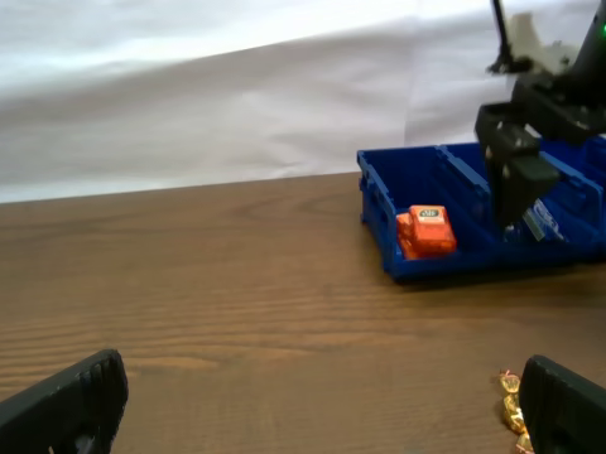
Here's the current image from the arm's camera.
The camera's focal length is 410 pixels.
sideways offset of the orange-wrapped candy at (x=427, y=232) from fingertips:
3.5 in right
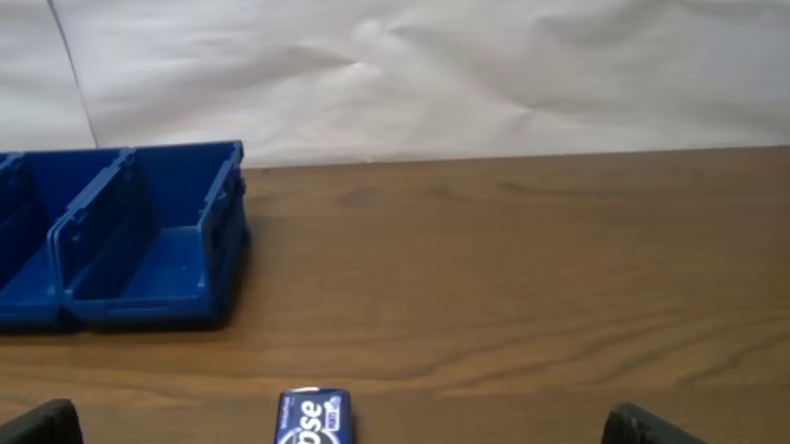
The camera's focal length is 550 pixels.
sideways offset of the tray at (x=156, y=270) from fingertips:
6.3 in left
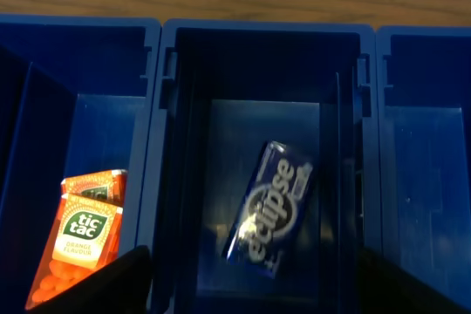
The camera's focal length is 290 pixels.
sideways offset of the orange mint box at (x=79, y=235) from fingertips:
3.7 in left
